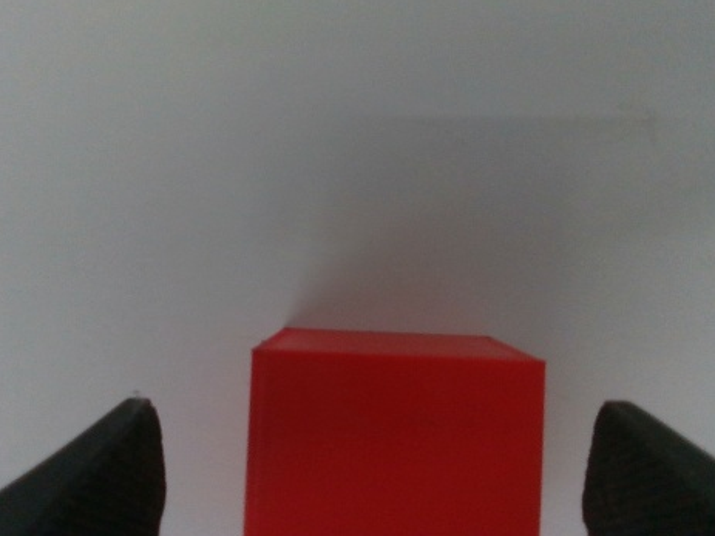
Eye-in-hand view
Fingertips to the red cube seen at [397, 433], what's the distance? 0.006 metres
